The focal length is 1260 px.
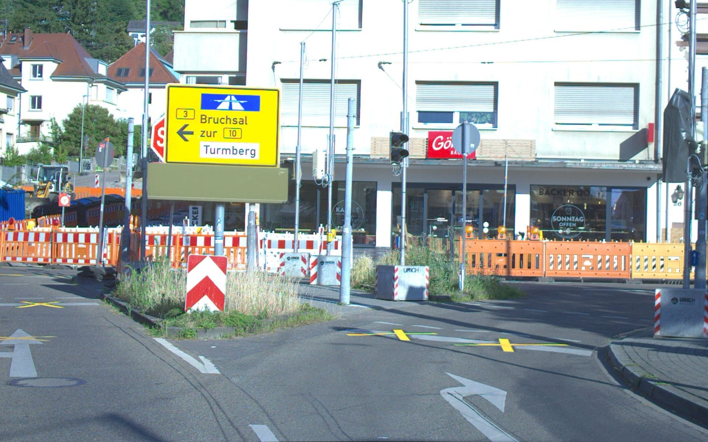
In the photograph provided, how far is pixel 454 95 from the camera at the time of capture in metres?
38.8

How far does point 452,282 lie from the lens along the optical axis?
77.2 ft

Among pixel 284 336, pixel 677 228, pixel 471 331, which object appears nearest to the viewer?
pixel 284 336

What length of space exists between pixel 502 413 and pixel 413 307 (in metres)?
11.2

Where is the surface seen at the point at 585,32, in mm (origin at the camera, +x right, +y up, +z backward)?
(7046, 5504, -38041)

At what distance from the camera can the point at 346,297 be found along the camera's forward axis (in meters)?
23.7

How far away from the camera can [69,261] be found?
35.5 m

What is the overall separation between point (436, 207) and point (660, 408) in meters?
27.9

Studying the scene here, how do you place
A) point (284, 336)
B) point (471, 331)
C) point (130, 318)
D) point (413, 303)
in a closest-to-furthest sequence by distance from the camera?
1. point (284, 336)
2. point (471, 331)
3. point (130, 318)
4. point (413, 303)

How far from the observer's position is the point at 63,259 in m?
35.4

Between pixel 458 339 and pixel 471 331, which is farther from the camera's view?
pixel 471 331

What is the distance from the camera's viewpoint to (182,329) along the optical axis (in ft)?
52.4

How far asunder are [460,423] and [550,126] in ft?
95.4

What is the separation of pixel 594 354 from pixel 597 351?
594 millimetres

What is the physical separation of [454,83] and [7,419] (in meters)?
30.3

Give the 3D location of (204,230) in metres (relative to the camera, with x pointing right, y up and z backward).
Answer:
(-4.73, -0.43, -40.69)

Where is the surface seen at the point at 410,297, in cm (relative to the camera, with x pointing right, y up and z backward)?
(104, -143, -2238)

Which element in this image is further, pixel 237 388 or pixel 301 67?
pixel 301 67

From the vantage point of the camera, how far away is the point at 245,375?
491 inches

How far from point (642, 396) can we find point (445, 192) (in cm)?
3174

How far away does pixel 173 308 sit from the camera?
706 inches

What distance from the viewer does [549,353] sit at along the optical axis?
15.1 m
